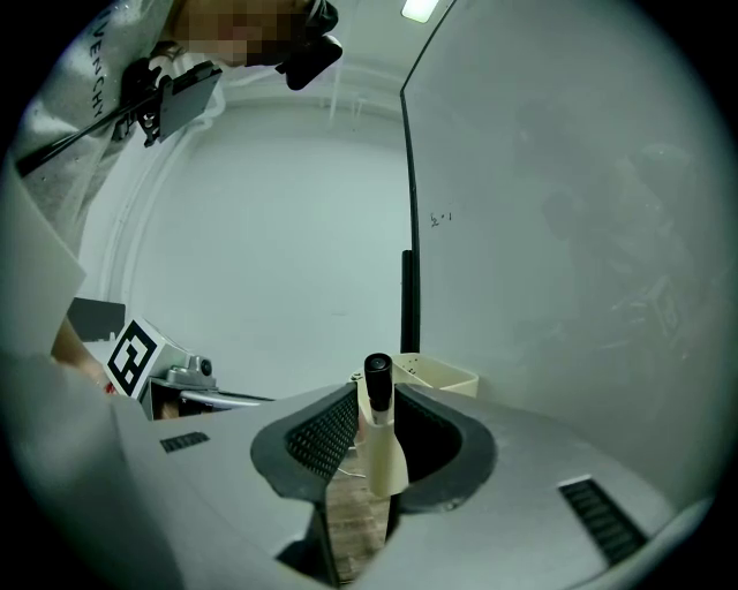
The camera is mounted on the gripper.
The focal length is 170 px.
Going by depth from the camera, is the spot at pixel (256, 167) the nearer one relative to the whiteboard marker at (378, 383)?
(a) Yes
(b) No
b
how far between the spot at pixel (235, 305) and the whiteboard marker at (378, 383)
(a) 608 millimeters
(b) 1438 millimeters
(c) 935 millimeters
b
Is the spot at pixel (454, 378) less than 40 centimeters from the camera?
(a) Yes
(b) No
a
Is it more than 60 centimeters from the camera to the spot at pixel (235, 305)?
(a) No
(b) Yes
b
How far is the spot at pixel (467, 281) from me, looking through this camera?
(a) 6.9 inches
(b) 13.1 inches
a
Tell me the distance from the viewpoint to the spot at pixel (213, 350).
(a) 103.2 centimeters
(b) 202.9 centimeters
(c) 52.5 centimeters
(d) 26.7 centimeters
a
